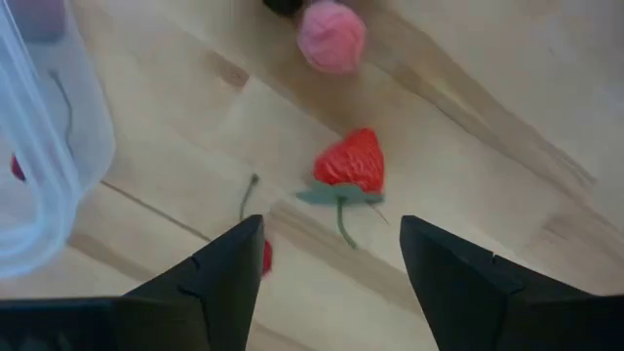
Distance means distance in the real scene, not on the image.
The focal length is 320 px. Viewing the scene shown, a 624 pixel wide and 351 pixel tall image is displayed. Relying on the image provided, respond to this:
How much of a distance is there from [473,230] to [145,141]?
6.89 inches

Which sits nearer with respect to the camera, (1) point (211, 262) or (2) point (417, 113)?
(1) point (211, 262)

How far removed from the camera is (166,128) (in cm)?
15.0

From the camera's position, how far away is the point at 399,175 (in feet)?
0.526

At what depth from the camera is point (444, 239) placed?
0.280 ft

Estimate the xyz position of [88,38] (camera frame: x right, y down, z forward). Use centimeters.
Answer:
(-9.8, -6.0, 13.7)

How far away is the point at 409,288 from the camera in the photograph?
182 mm

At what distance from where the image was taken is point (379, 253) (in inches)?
6.86

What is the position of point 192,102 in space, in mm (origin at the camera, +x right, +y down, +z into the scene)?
(-56, -34, 147)

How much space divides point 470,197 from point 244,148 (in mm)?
119

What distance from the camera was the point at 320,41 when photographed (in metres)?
0.117

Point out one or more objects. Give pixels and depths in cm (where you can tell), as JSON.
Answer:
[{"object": "red strawberry", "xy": [348, 171], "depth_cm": 13.7}, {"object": "cherry", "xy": [265, 255]}]

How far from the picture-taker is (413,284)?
0.097 metres

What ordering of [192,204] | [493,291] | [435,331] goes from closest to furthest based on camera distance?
[493,291], [435,331], [192,204]

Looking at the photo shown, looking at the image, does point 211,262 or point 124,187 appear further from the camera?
point 124,187

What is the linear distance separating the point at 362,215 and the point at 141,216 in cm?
11.5

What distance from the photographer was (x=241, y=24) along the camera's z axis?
0.137 m

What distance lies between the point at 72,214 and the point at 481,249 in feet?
0.602
